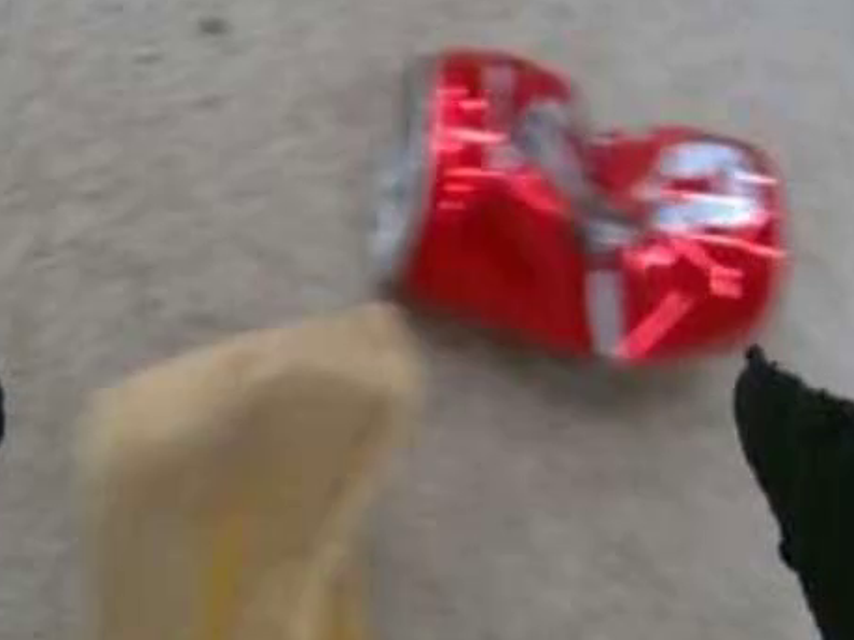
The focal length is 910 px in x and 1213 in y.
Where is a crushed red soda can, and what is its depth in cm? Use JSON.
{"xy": [621, 247], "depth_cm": 27.3}
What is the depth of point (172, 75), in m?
0.275
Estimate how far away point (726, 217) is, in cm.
28.5
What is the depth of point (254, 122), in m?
0.281
